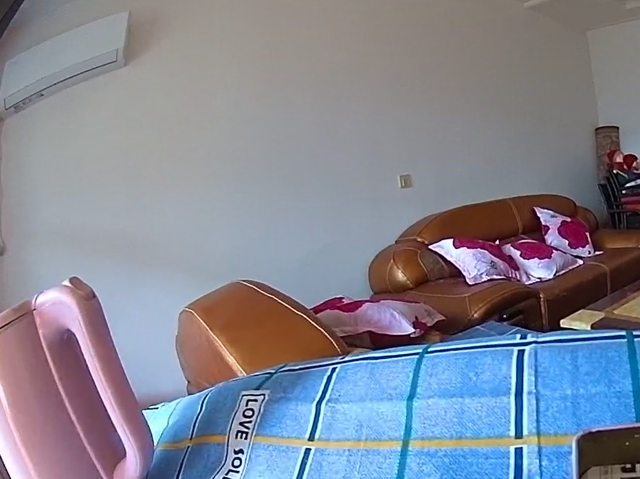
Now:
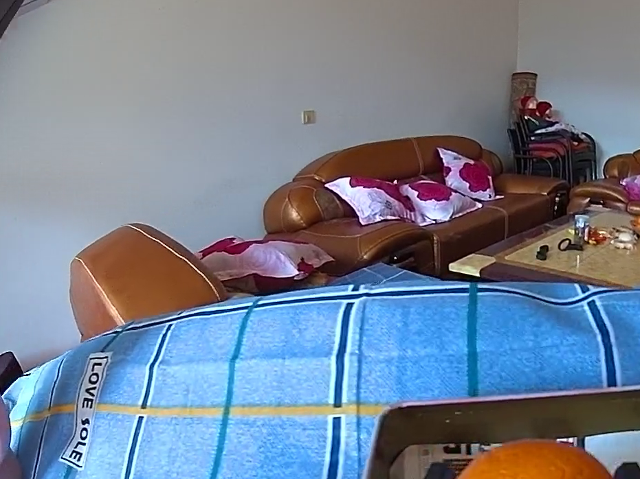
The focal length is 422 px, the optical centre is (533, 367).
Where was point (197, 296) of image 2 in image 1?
[316, 349]
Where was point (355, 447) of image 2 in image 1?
[537, 473]
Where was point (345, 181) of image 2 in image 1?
[448, 242]
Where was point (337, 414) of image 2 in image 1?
[518, 445]
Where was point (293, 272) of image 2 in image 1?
[409, 330]
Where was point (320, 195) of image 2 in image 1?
[424, 257]
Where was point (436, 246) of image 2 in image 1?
[543, 303]
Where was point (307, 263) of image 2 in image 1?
[421, 322]
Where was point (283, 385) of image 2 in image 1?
[463, 420]
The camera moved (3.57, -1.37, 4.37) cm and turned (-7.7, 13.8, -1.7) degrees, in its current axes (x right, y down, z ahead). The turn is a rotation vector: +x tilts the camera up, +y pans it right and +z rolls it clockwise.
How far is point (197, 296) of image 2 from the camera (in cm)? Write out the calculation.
Same point in image 1: (316, 349)
Lens distortion: too large to triangulate
Depth ~ 71.5 cm
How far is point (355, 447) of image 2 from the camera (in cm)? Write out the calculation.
Same point in image 1: (537, 473)
Lens distortion: too large to triangulate
Depth ~ 21.2 cm
